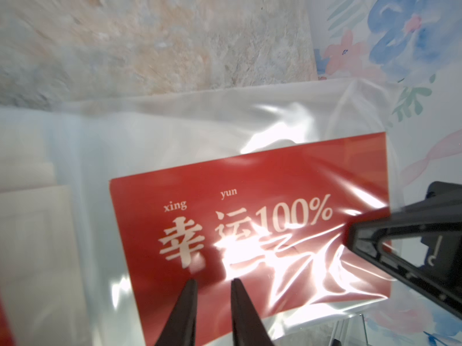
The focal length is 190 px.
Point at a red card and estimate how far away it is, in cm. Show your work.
Pixel: (248, 216)
Opposite edges: (246, 155), (276, 313)
Size in pixels = sqrt((276 - 246)^2 + (313 - 155)^2) = 161 px
True size ≈ 9.5 cm
Distance = focal length * true size / size in pixels = 190 * 9.5 / 161 = 11.2 cm
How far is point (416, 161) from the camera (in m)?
0.36
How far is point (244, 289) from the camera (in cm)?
8.4
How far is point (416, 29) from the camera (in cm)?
31.7
